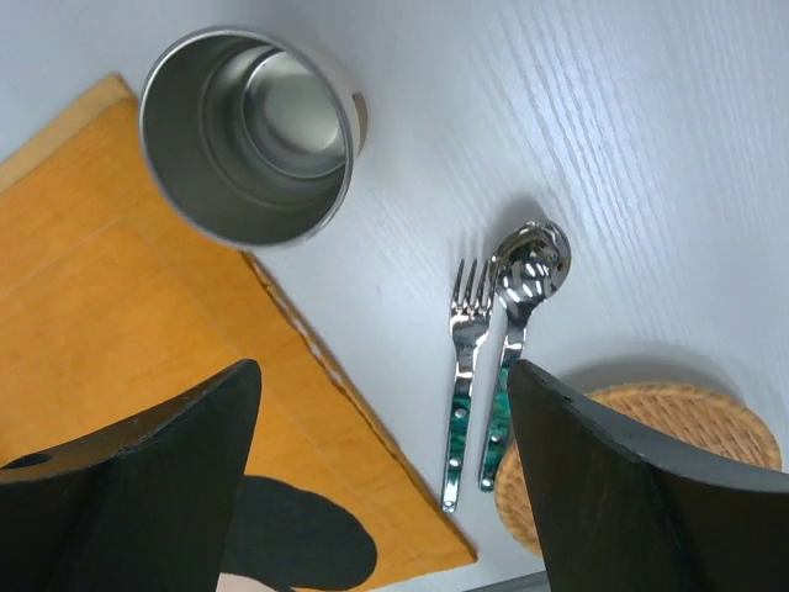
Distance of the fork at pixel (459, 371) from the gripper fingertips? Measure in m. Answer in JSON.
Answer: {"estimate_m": 0.165}
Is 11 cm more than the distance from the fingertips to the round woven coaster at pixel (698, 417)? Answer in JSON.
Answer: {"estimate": false}
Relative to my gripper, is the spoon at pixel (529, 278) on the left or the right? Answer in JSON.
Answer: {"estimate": "right"}
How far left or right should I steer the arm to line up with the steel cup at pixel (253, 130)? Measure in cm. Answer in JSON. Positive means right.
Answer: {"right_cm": -6.8}
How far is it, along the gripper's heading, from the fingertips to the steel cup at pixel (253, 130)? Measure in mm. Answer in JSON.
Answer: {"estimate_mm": 145}
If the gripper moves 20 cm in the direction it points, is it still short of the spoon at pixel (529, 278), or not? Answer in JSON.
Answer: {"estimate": false}
